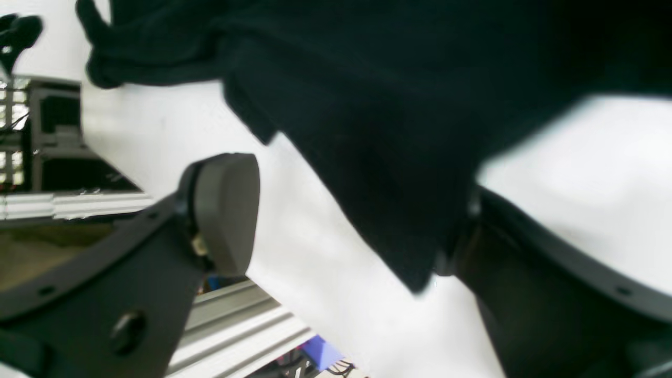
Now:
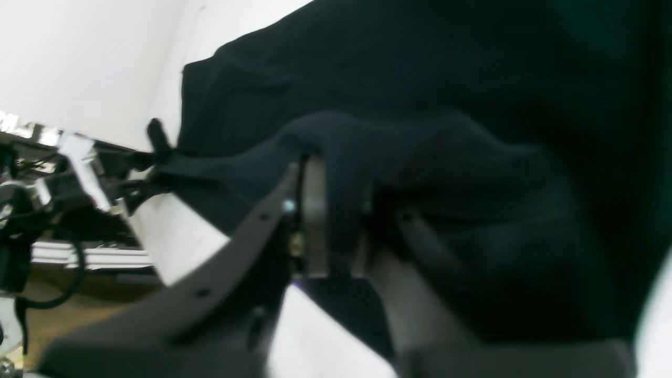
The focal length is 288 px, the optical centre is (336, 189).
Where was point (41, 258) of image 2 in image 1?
[19, 214]
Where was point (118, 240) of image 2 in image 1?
[103, 185]
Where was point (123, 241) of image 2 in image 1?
[109, 186]
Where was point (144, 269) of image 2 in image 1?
[138, 212]
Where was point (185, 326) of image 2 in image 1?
on the gripper
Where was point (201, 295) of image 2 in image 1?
on the gripper
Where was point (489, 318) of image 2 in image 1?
on the gripper
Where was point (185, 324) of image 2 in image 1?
on the gripper
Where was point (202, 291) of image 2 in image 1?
on the gripper
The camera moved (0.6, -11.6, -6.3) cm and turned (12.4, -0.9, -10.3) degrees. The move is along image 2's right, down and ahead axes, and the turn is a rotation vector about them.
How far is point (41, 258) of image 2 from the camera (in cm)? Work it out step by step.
Same point in image 1: (19, 214)
Lens distortion: too large to triangulate
Estimated depth ≈ 79.3 cm
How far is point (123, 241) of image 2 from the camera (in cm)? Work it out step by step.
Same point in image 1: (109, 186)
Lens distortion: small
With the camera's turn undone = (109, 186) rotated by (-12.4, 0.9, 10.3) degrees = (114, 208)
Disparity in y = 208 - 241 = -33 px
Pixels from centre = 208 - 189 = 19 px
Depth = (focal length · move down - pixels from centre · move ahead) / disparity = (288 · (-11.6) - 19 · (-6.3)) / (-33) = (-3340.8 - (-119.7)) / (-33) = -3221.1 / (-33) = 97.6 cm
